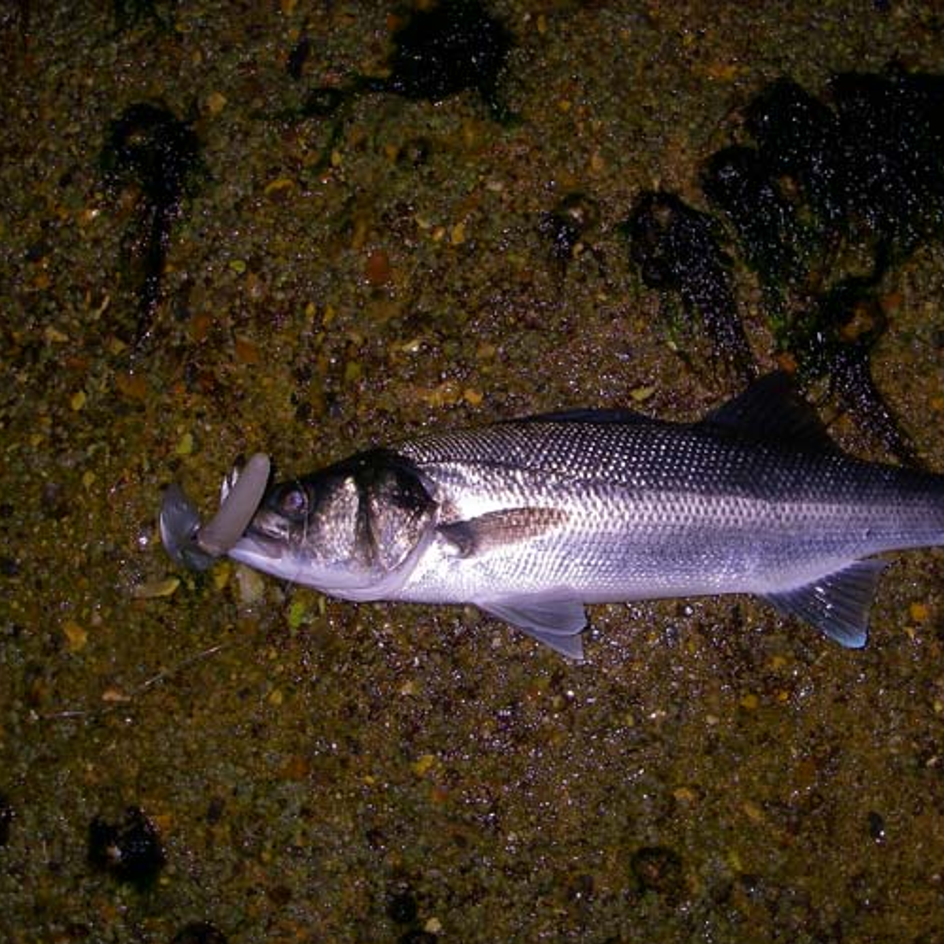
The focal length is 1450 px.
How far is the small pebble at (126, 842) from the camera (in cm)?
75.4
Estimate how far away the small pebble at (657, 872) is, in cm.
75.0
